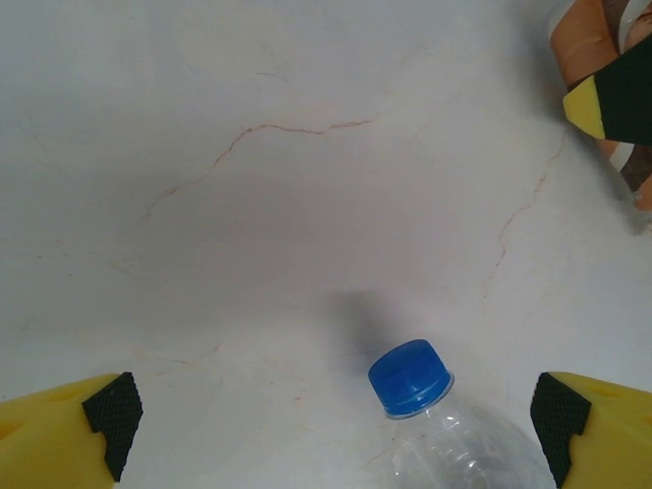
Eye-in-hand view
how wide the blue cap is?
The real-world width of the blue cap is close to 3.0 centimetres.

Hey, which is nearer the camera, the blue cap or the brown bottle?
Between the blue cap and the brown bottle, the lens is nearest to the blue cap.

